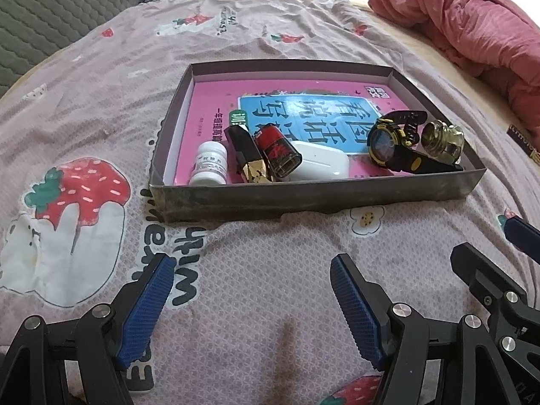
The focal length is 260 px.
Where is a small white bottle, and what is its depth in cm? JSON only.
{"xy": [208, 163], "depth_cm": 18.7}
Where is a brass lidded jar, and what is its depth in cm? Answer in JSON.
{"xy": [444, 141], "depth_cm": 19.6}
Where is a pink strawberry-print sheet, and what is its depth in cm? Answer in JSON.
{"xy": [88, 135], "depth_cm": 25.8}
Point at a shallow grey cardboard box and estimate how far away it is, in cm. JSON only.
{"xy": [313, 194], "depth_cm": 18.0}
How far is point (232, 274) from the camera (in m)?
0.166
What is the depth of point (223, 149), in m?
0.209
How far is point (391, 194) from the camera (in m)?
0.189
